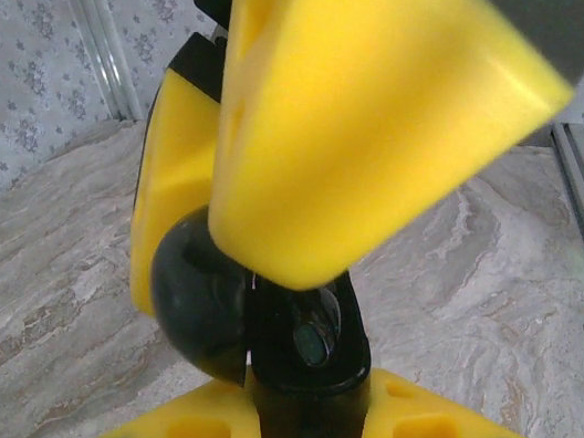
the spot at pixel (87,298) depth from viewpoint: 41.7 cm
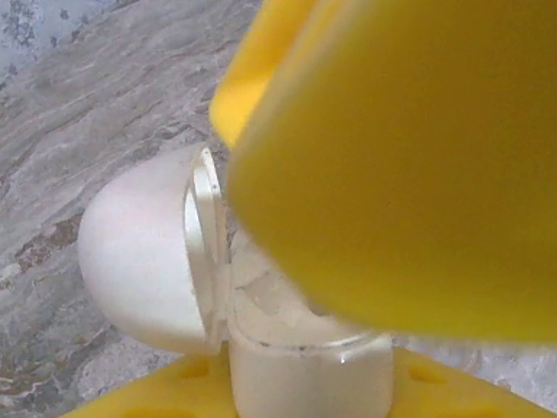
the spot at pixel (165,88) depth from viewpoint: 52.3 cm
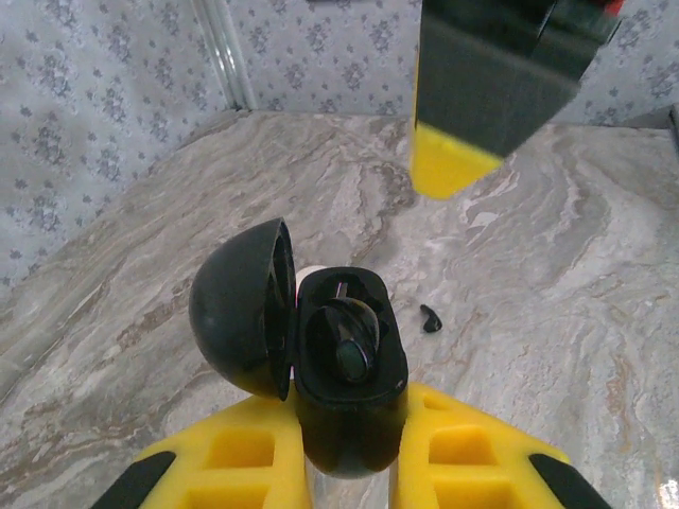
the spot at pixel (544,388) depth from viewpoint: 31.2 cm
